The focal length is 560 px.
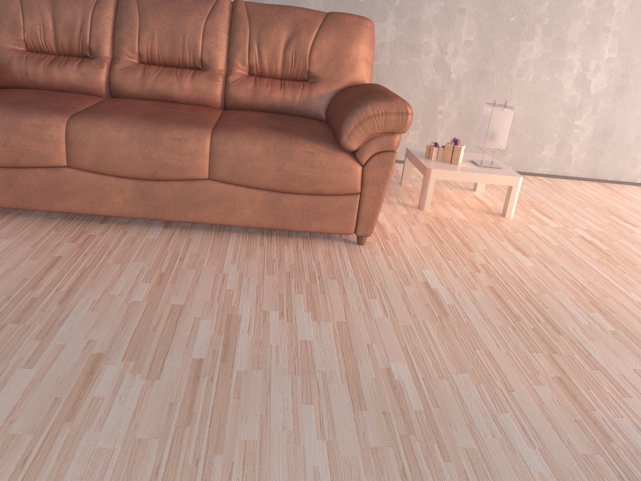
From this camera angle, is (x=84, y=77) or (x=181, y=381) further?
(x=84, y=77)

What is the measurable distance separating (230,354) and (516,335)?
96 cm

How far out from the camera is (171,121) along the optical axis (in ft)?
7.48

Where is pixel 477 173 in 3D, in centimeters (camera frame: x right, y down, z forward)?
(85, -37, 301)

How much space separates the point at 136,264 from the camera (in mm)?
2041

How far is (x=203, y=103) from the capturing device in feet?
9.01

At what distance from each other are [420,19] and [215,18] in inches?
63.5

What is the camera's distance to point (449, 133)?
4.07 meters

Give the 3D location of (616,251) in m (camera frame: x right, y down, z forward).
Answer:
(1.49, 0.06, 2.80)

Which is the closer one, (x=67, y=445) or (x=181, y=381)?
(x=67, y=445)

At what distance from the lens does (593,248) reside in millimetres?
2793

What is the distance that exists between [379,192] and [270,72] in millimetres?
954

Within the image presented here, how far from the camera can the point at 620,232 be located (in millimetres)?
3106

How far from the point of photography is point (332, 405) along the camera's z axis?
1.42 meters

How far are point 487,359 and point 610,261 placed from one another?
4.30 ft

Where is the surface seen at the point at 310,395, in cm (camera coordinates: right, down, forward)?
(-3, 40, 144)

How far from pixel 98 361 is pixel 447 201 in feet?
7.65

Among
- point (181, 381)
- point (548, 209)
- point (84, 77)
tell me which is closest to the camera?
point (181, 381)

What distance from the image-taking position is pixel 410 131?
4.05 metres

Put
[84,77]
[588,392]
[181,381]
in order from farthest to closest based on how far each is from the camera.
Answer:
1. [84,77]
2. [588,392]
3. [181,381]

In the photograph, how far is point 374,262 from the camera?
232 cm

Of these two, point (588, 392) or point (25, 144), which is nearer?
point (588, 392)

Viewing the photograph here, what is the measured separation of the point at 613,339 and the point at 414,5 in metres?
2.66
